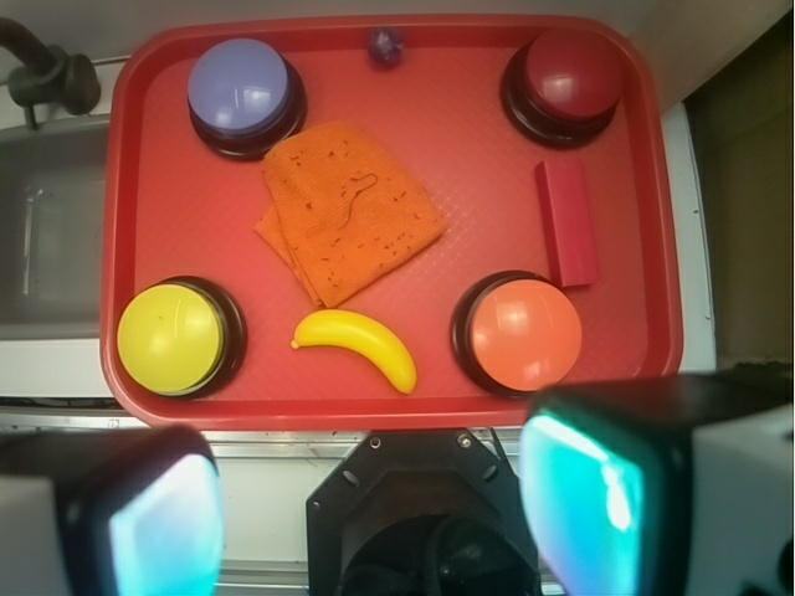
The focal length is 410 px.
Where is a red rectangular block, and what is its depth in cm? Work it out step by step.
Position in the image: (568, 222)
Edges: (557, 159), (578, 285)
Size in pixels = sqrt((578 - 557)^2 + (285 - 159)^2) = 128 px
Actual size: about 9.4 cm
Depth = focal length * actual size / size in pixels = 410 * 9.4 / 128 = 30.1 cm
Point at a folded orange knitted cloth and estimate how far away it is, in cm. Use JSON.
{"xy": [350, 211], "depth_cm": 29.2}
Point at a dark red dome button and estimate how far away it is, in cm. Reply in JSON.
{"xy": [570, 77], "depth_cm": 28.2}
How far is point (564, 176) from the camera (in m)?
0.295
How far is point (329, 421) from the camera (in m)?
0.275
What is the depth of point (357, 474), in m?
0.285
